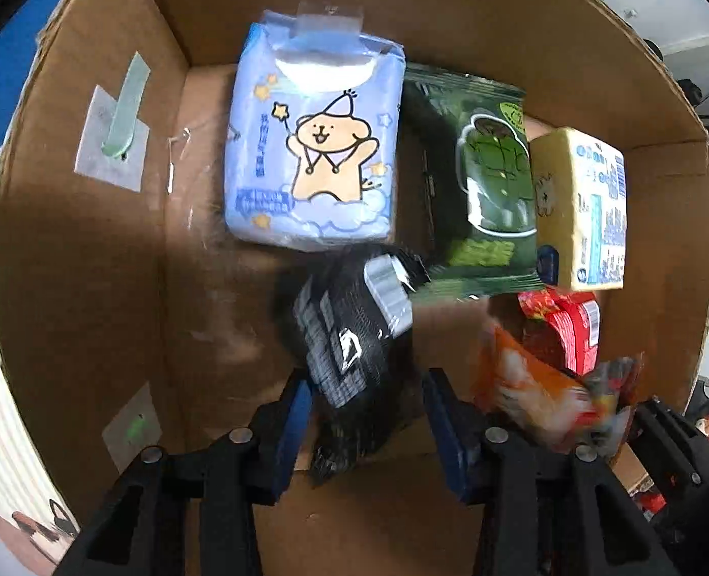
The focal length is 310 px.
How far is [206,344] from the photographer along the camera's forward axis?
14.9 centimetres

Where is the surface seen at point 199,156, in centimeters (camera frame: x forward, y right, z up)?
(13.2, -7.7, 6.5)

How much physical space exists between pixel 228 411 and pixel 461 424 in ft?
0.426

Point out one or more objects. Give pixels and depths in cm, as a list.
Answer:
- black snack bag [353, 350]: 11.4 cm

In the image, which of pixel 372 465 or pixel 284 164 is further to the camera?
pixel 372 465

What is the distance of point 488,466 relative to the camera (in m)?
0.066

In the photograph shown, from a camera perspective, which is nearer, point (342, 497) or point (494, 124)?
point (494, 124)

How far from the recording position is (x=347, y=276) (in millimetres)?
122

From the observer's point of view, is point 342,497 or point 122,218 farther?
point 342,497

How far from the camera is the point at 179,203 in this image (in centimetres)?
13.4

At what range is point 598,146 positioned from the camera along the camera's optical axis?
0.420 feet

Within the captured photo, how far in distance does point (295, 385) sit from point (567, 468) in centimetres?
9.1

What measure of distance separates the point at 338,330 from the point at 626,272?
9.48 inches

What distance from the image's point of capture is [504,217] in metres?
0.124

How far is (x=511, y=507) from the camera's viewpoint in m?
0.048

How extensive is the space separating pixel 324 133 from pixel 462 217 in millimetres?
68

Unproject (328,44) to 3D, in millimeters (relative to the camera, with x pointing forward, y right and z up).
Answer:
(103, -12, 102)

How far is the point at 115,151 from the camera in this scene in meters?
0.079
